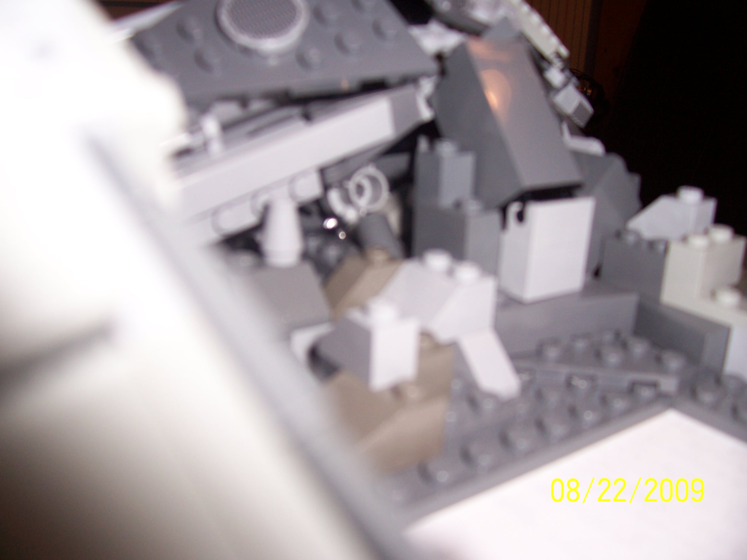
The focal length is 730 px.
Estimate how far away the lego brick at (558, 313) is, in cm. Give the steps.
Edge pixels: (495, 329), (637, 303)
Actual span: about 2.9 cm
Apparent span = sqrt((637 - 495)^2 + (329 - 303)^2) = 144 px
Distance from the camera = focal length * actual span / apparent span = 730 * 2.9 / 144 = 14.7 cm
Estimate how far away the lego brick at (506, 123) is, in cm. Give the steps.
Edge pixels: (467, 41), (528, 192)
Actual span: about 3.2 cm
Apparent span = sqrt((528 - 467)^2 + (192 - 41)^2) = 163 px
Distance from the camera = focal length * actual span / apparent span = 730 * 3.2 / 163 = 14.3 cm
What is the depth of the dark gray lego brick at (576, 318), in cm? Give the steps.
Edge pixels: (495, 329), (638, 302)
Actual span: about 2.9 cm
Apparent span = sqrt((638 - 495)^2 + (329 - 302)^2) = 146 px
Distance from the camera = focal length * actual span / apparent span = 730 * 2.9 / 146 = 14.5 cm
